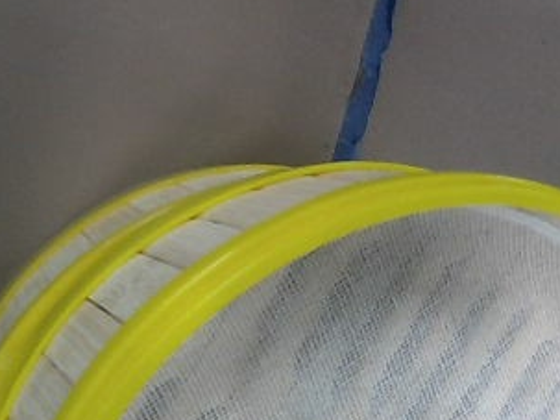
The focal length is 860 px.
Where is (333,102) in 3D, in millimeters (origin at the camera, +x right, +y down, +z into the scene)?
(19, -39, 323)

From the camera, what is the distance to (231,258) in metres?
0.186

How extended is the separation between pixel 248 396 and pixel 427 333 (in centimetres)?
5.6

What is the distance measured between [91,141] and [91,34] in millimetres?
35

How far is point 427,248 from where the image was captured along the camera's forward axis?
23.8cm

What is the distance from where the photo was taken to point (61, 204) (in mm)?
292

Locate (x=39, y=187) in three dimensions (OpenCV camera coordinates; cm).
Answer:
(-8.2, -0.8, 28.9)

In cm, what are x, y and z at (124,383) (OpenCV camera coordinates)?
(-3.3, 3.7, 17.8)

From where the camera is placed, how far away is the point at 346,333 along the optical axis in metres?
0.234

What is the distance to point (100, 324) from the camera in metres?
0.200

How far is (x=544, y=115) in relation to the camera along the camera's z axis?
35.5cm

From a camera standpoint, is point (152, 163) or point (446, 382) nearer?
point (446, 382)

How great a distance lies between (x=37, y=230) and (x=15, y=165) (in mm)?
23

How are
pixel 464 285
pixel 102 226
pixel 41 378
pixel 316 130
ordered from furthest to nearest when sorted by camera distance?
1. pixel 316 130
2. pixel 102 226
3. pixel 464 285
4. pixel 41 378

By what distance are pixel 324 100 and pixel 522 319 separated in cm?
11.1

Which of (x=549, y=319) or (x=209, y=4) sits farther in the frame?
(x=209, y=4)

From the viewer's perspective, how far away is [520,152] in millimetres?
353

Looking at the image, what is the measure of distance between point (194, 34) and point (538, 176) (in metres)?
0.152

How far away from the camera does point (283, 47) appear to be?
0.314 metres

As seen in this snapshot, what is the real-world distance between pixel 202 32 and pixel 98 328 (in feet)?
0.451

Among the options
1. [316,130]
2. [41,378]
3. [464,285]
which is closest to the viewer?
[41,378]

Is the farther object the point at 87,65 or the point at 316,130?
the point at 316,130

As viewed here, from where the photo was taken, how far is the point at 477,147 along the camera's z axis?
346 mm
